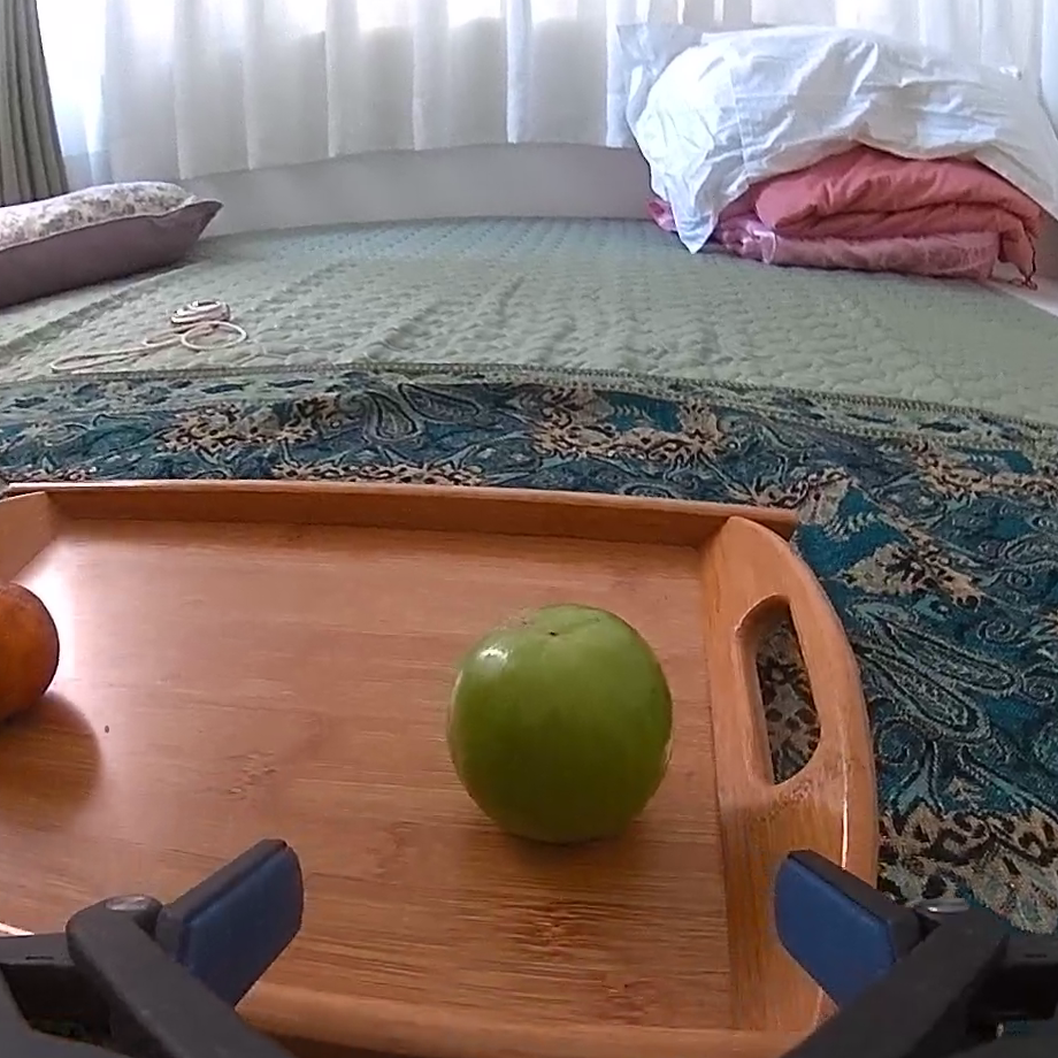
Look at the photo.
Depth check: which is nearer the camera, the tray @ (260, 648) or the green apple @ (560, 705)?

the green apple

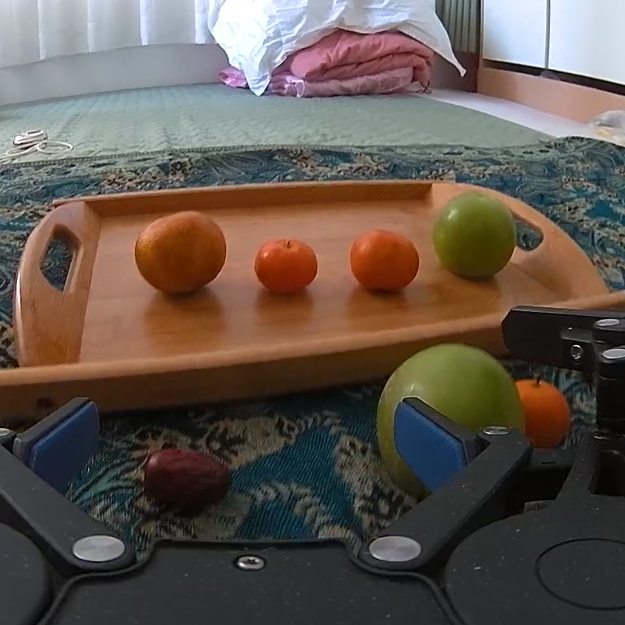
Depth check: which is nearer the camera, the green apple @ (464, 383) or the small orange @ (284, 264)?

the green apple

